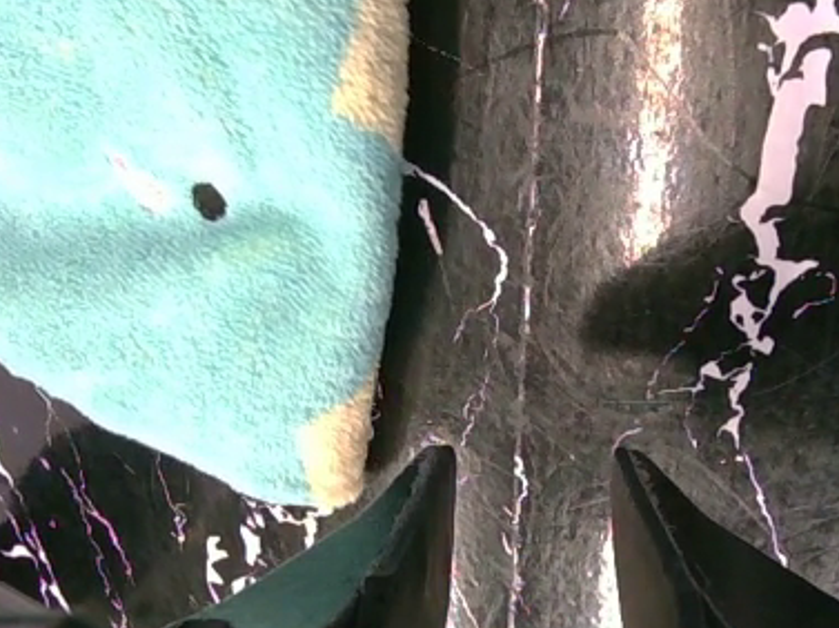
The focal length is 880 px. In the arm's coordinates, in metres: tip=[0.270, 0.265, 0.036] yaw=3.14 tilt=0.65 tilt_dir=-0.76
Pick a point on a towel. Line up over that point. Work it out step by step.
Towel: pixel (114, 56)
Where the gripper would land: (597, 403)
Gap right in the image ≈ -0.088 m
Gap up in the image ≈ 0.064 m
Image right, in the arm's axes = (cos(yaw), sin(yaw)) = (cos(3.14), sin(3.14)) = (-1.000, 0.002)
Image up, in the arm's axes = (-sin(yaw), cos(yaw)) = (-0.002, -1.000)
Move = gap right · image right + gap up · image up = -0.088 · (-1.000, 0.002) + 0.064 · (-0.002, -1.000) = (0.088, -0.064) m
Goal = tip + move = (0.270, 0.265) + (0.088, -0.064) = (0.358, 0.201) m
Distance to move = √(0.088² + (-0.064)²) = 0.109 m
Lined up before the move (within 0.02 m)? 0.109 ≥ 0.02, so no
